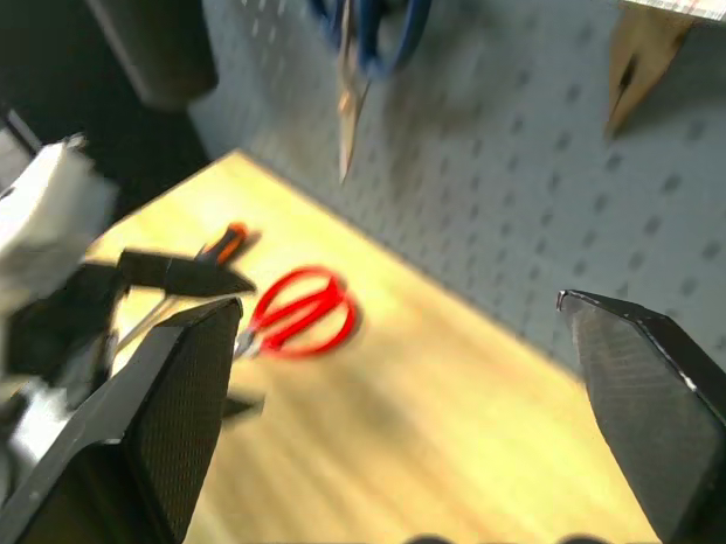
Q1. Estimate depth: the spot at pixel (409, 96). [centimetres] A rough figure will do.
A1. 27 cm.

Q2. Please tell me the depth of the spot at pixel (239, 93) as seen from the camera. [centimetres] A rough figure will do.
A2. 47 cm.

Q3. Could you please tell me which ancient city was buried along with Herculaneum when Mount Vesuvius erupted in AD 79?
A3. Pompeii, in Roman Italy

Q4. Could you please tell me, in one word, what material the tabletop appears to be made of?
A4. Wood

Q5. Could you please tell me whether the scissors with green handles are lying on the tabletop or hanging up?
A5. The scissors lying on the tabletop have red handles, not green ones.

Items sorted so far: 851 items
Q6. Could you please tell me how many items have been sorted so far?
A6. So far, 851 items have been sorted.

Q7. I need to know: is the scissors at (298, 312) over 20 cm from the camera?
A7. Yes.

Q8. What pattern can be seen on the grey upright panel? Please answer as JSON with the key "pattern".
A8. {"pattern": "rows of small holes"}

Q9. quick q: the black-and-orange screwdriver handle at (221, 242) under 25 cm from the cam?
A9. No.

